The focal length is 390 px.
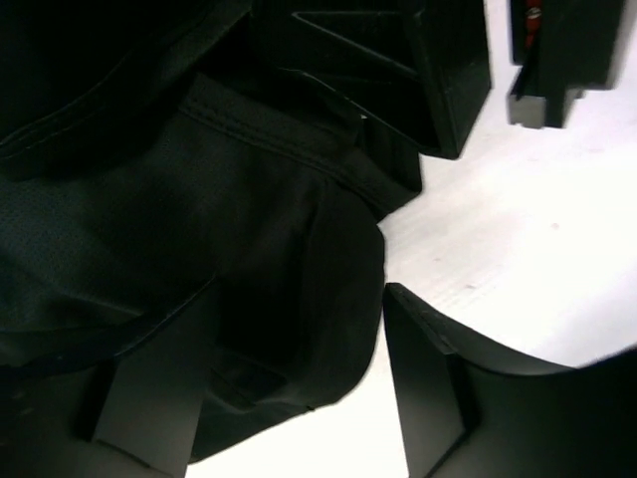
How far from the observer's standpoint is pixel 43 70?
3.97 inches

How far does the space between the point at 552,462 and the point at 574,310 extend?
197 mm

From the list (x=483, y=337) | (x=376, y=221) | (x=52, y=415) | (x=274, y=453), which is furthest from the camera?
(x=274, y=453)

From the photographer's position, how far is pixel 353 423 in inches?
8.25

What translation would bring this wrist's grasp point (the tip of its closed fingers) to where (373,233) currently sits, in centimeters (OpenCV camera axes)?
(3.1, -2.2, 2.1)

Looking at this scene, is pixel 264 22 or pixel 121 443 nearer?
pixel 121 443

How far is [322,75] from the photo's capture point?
115 mm

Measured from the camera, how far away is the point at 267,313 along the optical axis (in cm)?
14.8

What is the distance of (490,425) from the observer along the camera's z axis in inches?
2.41

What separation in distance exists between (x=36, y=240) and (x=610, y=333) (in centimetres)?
27.8

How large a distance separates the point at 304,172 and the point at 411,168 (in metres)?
0.06

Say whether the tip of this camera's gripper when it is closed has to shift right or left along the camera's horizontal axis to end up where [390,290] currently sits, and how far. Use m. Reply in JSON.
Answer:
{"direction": "right", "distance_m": 0.032}

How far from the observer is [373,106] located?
0.11 m

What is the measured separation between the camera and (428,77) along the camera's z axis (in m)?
0.08

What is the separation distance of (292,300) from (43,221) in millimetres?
85

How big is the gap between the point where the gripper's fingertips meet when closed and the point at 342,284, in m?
0.02

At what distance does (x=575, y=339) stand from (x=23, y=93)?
268 mm

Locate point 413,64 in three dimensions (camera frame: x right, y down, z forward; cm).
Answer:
(2.3, -4.2, 9.0)

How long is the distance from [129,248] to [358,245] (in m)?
0.09

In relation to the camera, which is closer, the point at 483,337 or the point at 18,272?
the point at 483,337

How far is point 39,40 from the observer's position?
99 mm

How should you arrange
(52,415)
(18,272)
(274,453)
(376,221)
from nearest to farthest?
(52,415) → (18,272) → (376,221) → (274,453)

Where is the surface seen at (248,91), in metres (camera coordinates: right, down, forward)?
(-0.023, -0.052, 0.132)

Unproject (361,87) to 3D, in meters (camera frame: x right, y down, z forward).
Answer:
(0.013, -0.044, 0.107)

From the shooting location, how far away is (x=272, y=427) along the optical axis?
8.02 inches

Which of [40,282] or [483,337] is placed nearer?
[483,337]

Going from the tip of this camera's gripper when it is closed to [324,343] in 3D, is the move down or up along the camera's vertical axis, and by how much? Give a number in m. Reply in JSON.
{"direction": "down", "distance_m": 0.022}
